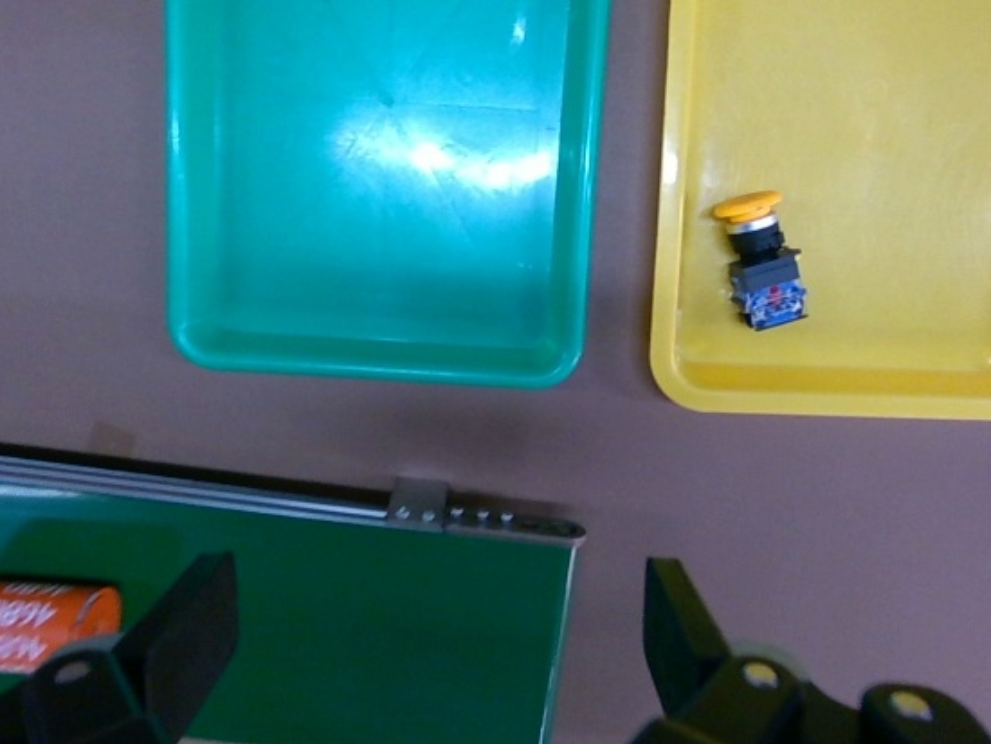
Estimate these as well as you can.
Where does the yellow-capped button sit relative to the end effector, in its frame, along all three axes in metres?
right: 0.161; up: 0.098; forward: 0.246

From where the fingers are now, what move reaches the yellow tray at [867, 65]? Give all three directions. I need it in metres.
right: 0.240; up: 0.184; forward: 0.275

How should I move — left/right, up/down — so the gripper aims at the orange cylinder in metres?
left: 0.254; down: 0.130

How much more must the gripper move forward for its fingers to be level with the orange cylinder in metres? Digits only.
0.201

